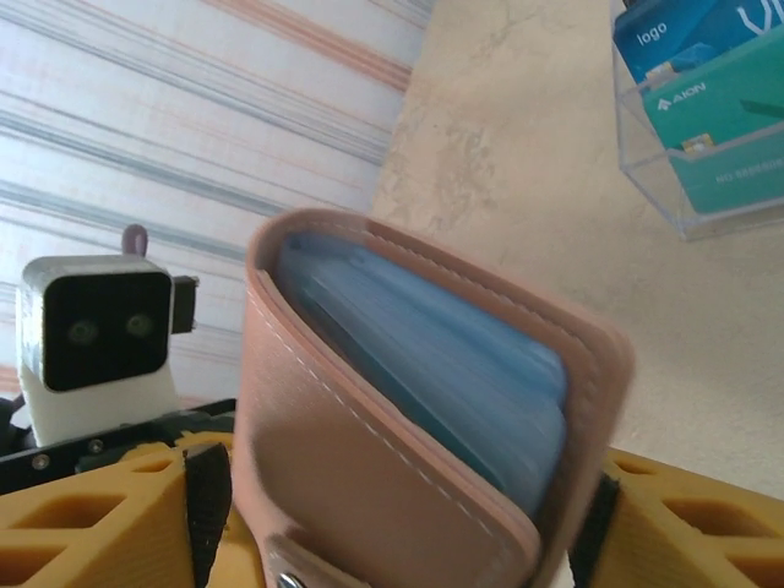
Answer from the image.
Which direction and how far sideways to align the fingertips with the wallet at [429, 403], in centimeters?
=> right by 0.6 cm
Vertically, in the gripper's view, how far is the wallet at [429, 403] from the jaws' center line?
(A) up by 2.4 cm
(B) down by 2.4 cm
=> A
